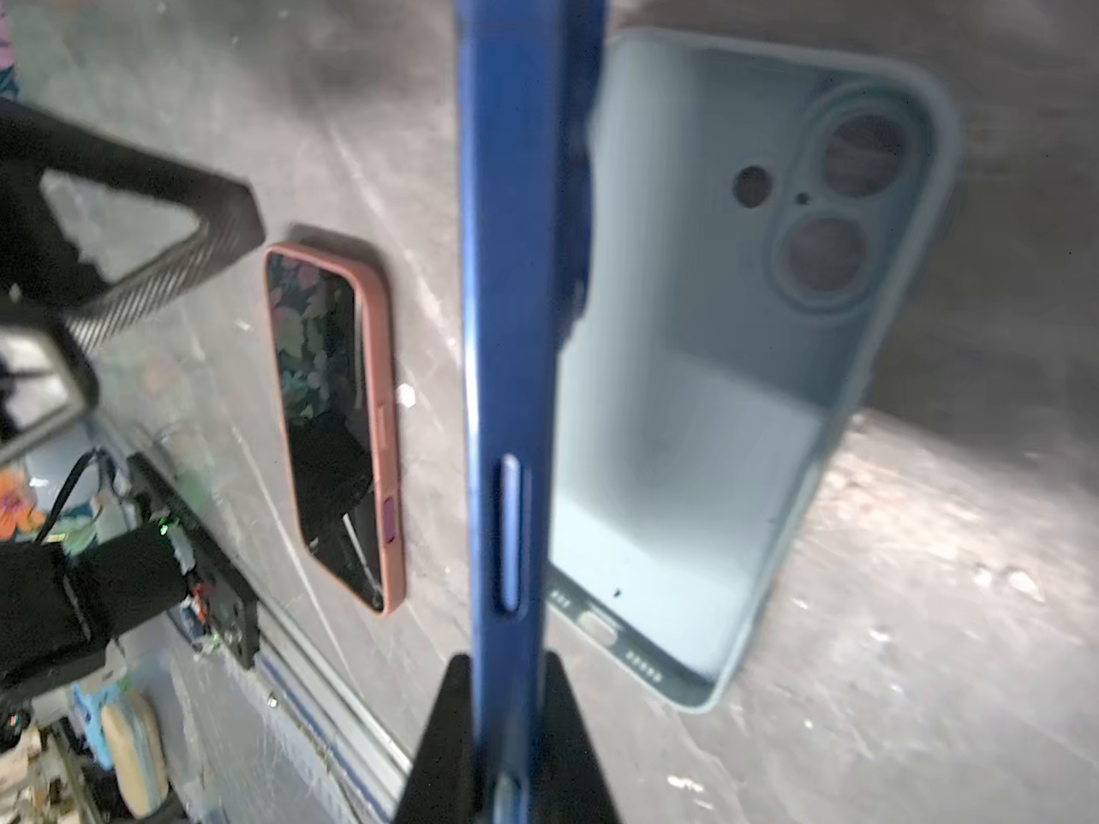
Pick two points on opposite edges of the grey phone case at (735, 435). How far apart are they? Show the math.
Physical size ~ 15.7 cm
Edge pixels: (698, 709), (789, 46)
Size in pixels = sqrt((789 - 698)**2 + (709 - 46)**2) = 669 px
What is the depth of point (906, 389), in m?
0.111
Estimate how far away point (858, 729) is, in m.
0.134
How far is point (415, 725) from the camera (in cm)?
28.0
